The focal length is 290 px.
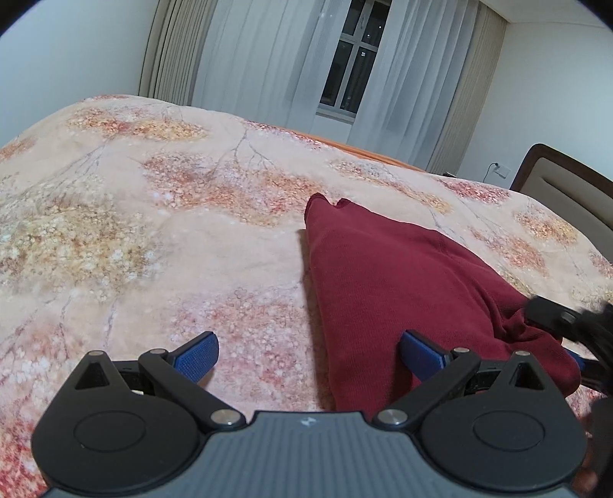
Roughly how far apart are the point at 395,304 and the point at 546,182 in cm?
187.8

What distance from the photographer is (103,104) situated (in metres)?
0.398

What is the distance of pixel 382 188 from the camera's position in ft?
1.519

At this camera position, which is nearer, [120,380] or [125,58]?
[120,380]

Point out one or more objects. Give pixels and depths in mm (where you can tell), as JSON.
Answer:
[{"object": "dark window", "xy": [353, 58]}, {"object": "floral bedspread", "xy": [172, 230], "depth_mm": 245}, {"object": "dark red garment", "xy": [387, 284], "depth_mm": 178}, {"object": "brown headboard", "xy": [567, 188]}]

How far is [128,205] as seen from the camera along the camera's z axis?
24.6 centimetres

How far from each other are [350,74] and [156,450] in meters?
3.300

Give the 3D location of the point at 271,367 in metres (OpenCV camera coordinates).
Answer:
(-0.023, 0.062, 0.164)

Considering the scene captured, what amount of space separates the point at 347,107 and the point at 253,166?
2.798 metres

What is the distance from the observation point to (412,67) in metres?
1.935

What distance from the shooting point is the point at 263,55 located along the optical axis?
183.7cm

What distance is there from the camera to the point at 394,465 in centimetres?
4.4

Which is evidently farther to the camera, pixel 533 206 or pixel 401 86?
pixel 401 86

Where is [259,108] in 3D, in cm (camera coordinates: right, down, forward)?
(-42.3, -132.0, 211.3)

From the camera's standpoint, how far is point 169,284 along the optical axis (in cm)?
19.4

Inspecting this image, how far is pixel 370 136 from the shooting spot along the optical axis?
7.611 ft

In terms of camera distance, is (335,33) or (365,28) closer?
(335,33)

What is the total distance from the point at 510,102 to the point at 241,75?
231.8 cm
